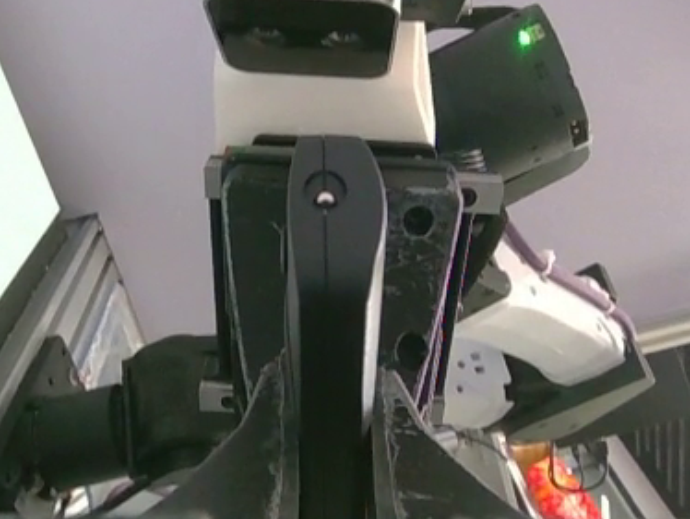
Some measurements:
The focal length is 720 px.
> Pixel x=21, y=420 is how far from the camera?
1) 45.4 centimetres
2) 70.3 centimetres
1
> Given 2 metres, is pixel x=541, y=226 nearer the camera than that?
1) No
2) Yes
2
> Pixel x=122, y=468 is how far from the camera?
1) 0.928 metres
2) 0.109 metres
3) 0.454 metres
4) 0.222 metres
3
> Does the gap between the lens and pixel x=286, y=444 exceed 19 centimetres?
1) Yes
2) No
2
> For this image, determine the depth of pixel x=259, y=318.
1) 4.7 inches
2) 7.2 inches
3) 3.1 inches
2
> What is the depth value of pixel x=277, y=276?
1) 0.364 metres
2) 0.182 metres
2
